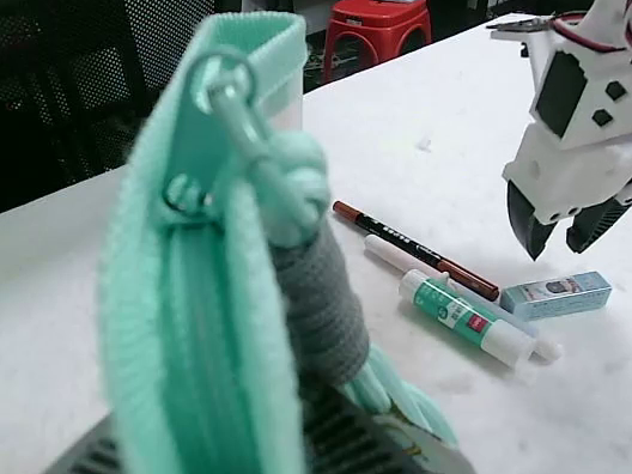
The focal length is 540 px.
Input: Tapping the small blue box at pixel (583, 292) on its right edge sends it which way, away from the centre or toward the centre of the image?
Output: toward the centre
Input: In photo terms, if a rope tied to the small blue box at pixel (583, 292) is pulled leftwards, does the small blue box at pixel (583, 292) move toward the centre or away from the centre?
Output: toward the centre
